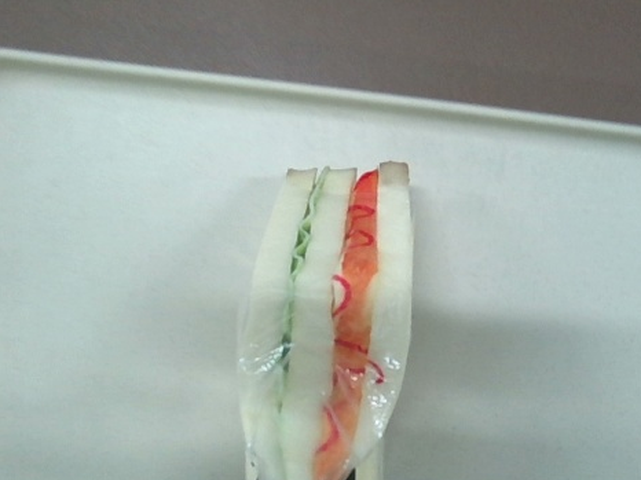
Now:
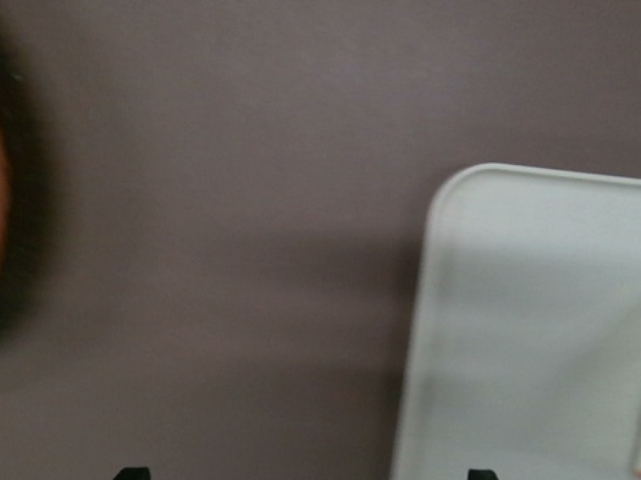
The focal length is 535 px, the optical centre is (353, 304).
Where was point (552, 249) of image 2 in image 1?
[118, 187]
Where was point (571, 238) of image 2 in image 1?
[143, 170]
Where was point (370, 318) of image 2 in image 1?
out of view
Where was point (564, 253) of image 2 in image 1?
[137, 193]
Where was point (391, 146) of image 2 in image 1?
out of view
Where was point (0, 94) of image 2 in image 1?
out of view
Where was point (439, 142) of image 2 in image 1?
out of view
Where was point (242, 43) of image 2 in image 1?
out of view
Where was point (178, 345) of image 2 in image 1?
out of view
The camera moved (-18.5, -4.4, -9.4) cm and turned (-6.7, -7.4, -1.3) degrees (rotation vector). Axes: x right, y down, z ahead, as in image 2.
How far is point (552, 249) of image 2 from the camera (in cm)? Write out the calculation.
Same point in image 1: (118, 187)
Lens distortion: small
With the camera's turn undone = (118, 187) rotated by (6.7, 7.4, 1.3) degrees = (194, 122)
Parallax in x = 194 - 552 = -358 px
Pixels from centre = 194 - 353 = -159 px
Depth = (focal length × move right - pixels from centre × move ahead) / parallax = (535 × (-18.5) - (-159) × (-9.4)) / (-358) = (-9897.5 - 1494.6) / (-358) = -11392.1 / (-358) = 31.8 cm
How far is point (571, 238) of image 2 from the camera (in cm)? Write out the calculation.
Same point in image 1: (143, 170)
Lens distortion: small
With the camera's turn undone = (143, 170) rotated by (6.7, 7.4, 1.3) degrees = (217, 104)
Parallax in x = 217 - 571 = -354 px
Pixels from centre = 217 - 353 = -136 px
Depth = (focal length × move right - pixels from centre × move ahead) / parallax = (535 × (-18.5) - (-136) × (-9.4)) / (-354) = (-9897.5 - 1278.4) / (-354) = -11175.9 / (-354) = 31.6 cm
